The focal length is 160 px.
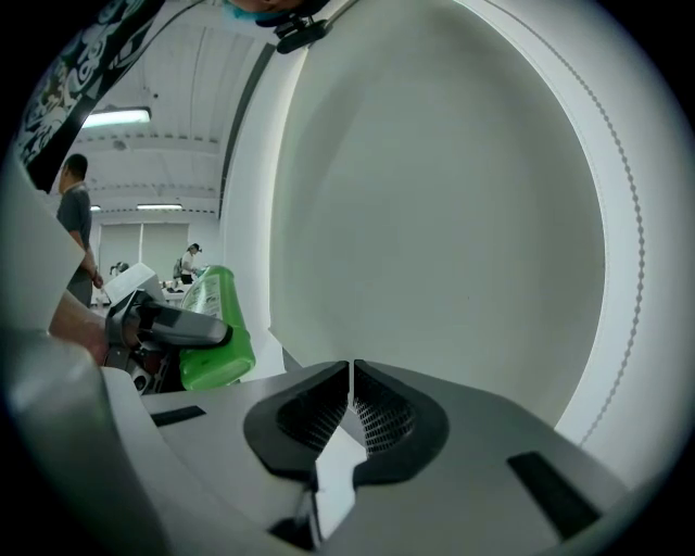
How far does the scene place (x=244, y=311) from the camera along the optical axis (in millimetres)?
607

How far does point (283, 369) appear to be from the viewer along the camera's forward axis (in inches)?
27.31

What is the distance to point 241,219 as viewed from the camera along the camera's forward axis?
57.0 centimetres

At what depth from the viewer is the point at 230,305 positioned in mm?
175

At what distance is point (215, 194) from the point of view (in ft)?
11.747

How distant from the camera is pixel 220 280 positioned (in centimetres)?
21.2

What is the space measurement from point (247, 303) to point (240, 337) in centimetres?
56.1

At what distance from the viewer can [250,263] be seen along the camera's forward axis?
607 mm

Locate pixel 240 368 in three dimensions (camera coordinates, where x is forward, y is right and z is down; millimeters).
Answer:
(133, -106, 89)

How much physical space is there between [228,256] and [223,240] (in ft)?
0.218

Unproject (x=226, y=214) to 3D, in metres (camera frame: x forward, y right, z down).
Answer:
(0.524, -0.469, -0.248)

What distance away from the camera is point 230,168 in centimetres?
50.5

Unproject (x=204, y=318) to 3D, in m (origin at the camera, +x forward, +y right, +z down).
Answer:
(0.122, -0.134, 0.037)

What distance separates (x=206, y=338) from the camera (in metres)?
0.114
